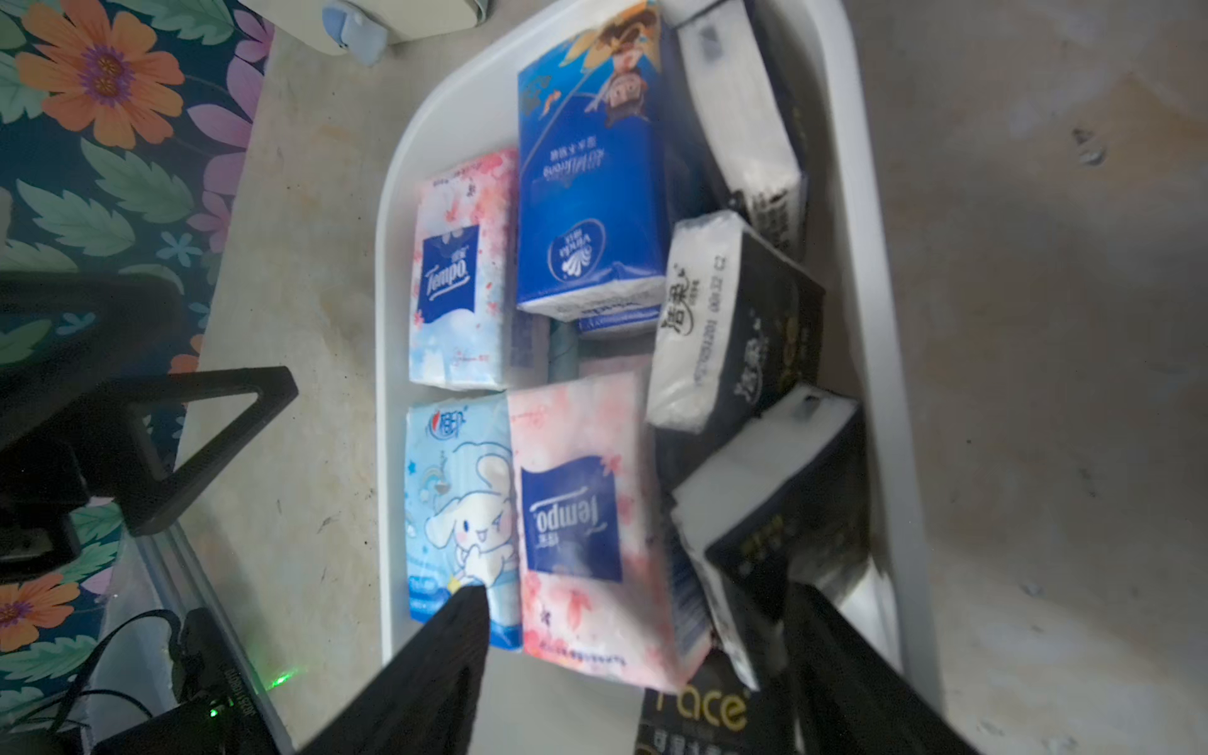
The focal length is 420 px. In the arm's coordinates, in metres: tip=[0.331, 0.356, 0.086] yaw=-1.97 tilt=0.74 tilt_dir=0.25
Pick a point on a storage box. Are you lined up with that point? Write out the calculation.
Storage box: at (393, 328)
Going straight down, the gripper lands at: (636, 598)
Gap right in the image: about -0.097 m
Gap up in the image: about 0.070 m
Image right, in the arm's axes = (cos(yaw), sin(yaw)) = (cos(-1.97), sin(-1.97)) = (-0.389, -0.921)
Image up, in the arm's axes = (-sin(yaw), cos(yaw)) = (0.921, -0.389)
Move = gap right * image right + gap up * image up = -0.097 * (-0.389, -0.921) + 0.070 * (0.921, -0.389) = (0.102, 0.062) m
Target = tip + move = (0.331, 0.356) + (0.102, 0.062) = (0.433, 0.418) m
Length of the move = sqrt(0.102^2 + 0.062^2) = 0.119 m
Lined up (within 0.02 m)? 0.119 >= 0.02, so no
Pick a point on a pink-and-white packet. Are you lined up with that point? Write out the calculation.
Pink-and-white packet: at (582, 516)
Going straight down, the gripper lands at: (636, 598)
Gap right in the image: about -0.015 m
Gap up in the image: about 0.017 m
Image right, in the arm's axes = (cos(yaw), sin(yaw)) = (cos(-1.97), sin(-1.97)) = (-0.389, -0.921)
Image up, in the arm's axes = (-sin(yaw), cos(yaw)) = (0.921, -0.389)
Move = gap right * image right + gap up * image up = -0.015 * (-0.389, -0.921) + 0.017 * (0.921, -0.389) = (0.021, 0.007) m
Target = tip + move = (0.331, 0.356) + (0.021, 0.007) = (0.352, 0.363) m
Length of the move = sqrt(0.021^2 + 0.007^2) = 0.022 m
Lined up (within 0.02 m)? 0.022 >= 0.02, so no
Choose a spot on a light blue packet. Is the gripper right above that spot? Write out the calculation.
Light blue packet: at (452, 510)
Going straight down, the gripper lands at: (636, 598)
Gap right in the image: about -0.064 m
Gap up in the image: about 0.013 m
Image right, in the arm's axes = (cos(yaw), sin(yaw)) = (cos(-1.97), sin(-1.97)) = (-0.389, -0.921)
Image up, in the arm's axes = (-sin(yaw), cos(yaw)) = (0.921, -0.389)
Move = gap right * image right + gap up * image up = -0.064 * (-0.389, -0.921) + 0.013 * (0.921, -0.389) = (0.037, 0.054) m
Target = tip + move = (0.331, 0.356) + (0.037, 0.054) = (0.368, 0.410) m
Length of the move = sqrt(0.037^2 + 0.054^2) = 0.065 m
Lined up (within 0.02 m)? 0.065 >= 0.02, so no
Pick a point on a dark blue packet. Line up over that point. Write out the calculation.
Dark blue packet: at (587, 195)
Going straight down, the gripper lands at: (636, 598)
Gap right in the image: about -0.012 m
Gap up in the image: about 0.096 m
Image right, in the arm's axes = (cos(yaw), sin(yaw)) = (cos(-1.97), sin(-1.97)) = (-0.389, -0.921)
Image up, in the arm's axes = (-sin(yaw), cos(yaw)) = (0.921, -0.389)
Move = gap right * image right + gap up * image up = -0.012 * (-0.389, -0.921) + 0.096 * (0.921, -0.389) = (0.093, -0.026) m
Target = tip + move = (0.331, 0.356) + (0.093, -0.026) = (0.424, 0.330) m
Length of the move = sqrt(0.093^2 + (-0.026)^2) = 0.097 m
Lined up before the move (within 0.02 m)? 0.097 >= 0.02, so no
